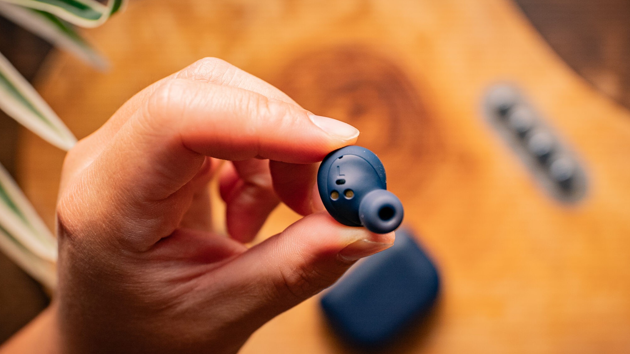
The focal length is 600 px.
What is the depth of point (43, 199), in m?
0.26
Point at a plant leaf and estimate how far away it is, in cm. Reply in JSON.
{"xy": [47, 29], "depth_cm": 23.9}
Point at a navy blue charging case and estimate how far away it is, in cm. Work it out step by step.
Location: (383, 294)
Endpoints: (336, 331), (428, 257)
Span in pixels = sqrt((428 - 336)^2 + (331 - 257)^2) = 118 px
Actual span ≈ 4.8 cm
Depth = focal length * actual span / span in pixels = 600 * 4.8 / 118 = 24.4 cm
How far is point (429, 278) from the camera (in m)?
0.25
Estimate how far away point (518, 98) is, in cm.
27.0
